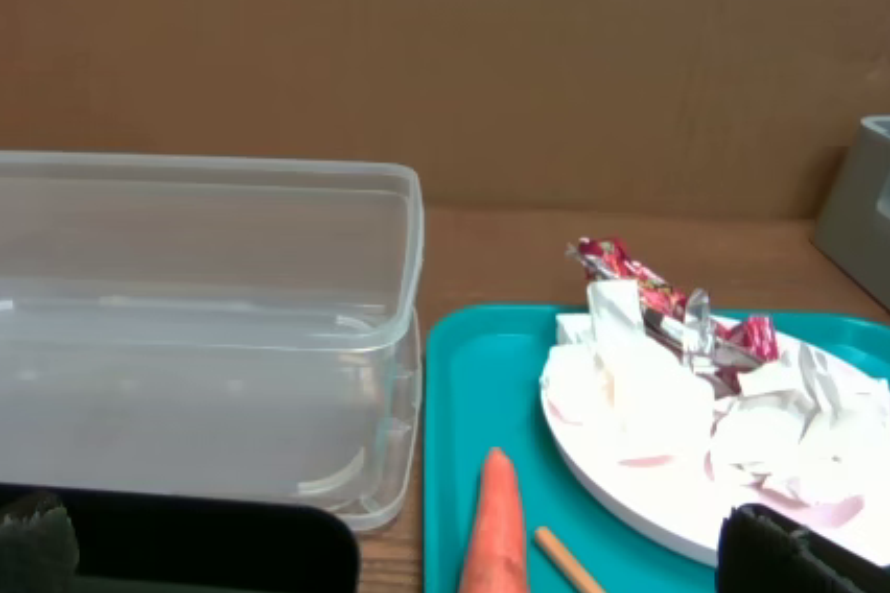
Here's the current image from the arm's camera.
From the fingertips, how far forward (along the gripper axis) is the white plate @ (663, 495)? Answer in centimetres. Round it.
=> approx. 17 cm
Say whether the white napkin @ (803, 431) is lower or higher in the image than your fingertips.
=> higher
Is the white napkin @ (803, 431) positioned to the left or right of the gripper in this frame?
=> right
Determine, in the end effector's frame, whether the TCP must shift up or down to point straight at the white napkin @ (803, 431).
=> down
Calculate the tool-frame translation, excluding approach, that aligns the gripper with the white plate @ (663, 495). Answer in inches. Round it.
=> 5 in right, 6 in down
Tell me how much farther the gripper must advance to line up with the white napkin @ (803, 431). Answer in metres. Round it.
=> approx. 0.19 m
